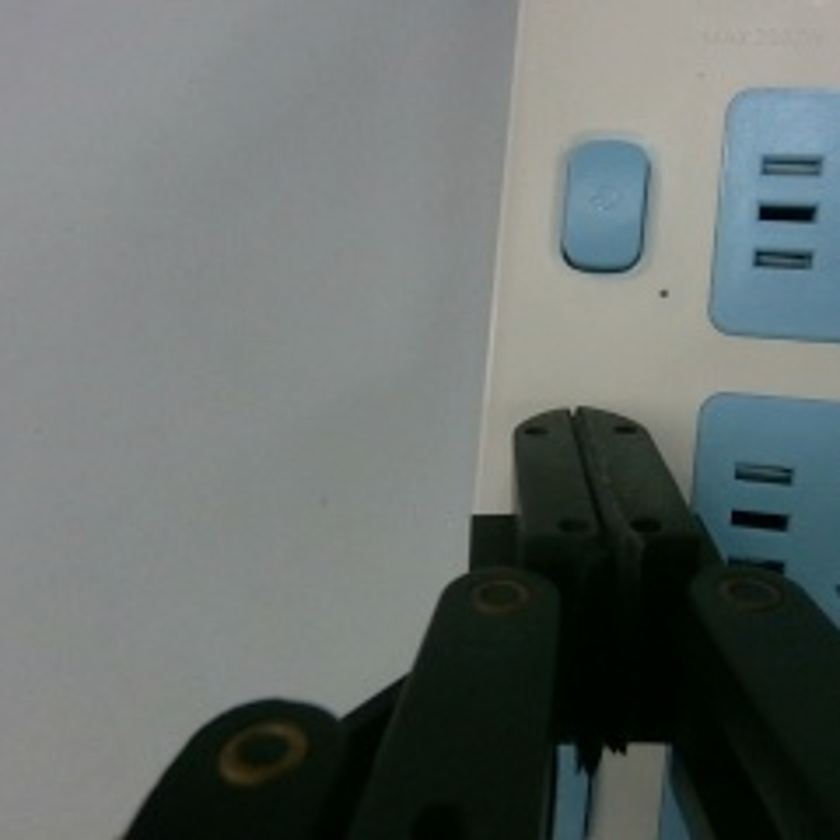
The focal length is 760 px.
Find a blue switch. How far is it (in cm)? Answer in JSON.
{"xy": [603, 204], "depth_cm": 10.8}
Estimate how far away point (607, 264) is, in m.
0.108
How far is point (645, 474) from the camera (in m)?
0.082
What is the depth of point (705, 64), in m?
0.106
